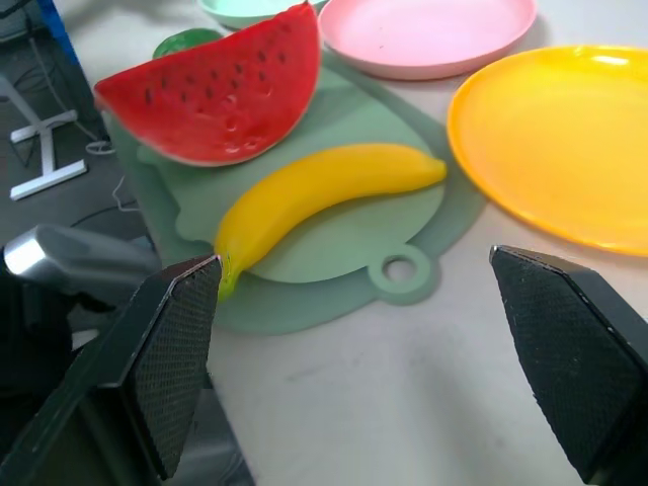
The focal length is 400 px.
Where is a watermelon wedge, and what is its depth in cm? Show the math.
Pixel: (213, 103)
Endpoints: (134, 134), (319, 65)
Span in pixels = sqrt((319 - 134)**2 + (134 - 65)**2) = 197 px
Actual span ~ 14.0 cm
Depth = focal length * actual span / span in pixels = 400 * 14.0 / 197 = 28.4 cm
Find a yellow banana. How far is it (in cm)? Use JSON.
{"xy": [322, 179], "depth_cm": 23.4}
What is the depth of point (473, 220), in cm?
23.5
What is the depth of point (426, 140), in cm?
28.4
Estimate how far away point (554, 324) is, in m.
0.076
